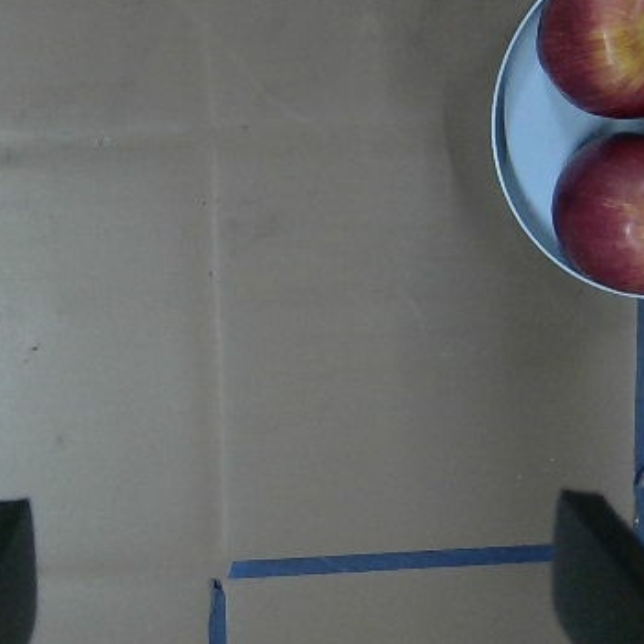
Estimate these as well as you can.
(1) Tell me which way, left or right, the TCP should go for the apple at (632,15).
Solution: Right.
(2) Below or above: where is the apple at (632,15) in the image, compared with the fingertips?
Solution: Above.
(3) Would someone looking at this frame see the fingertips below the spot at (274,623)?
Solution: No.
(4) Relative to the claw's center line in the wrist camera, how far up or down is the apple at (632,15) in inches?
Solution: 4.7 in up.
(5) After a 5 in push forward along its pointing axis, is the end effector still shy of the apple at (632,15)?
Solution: Yes.
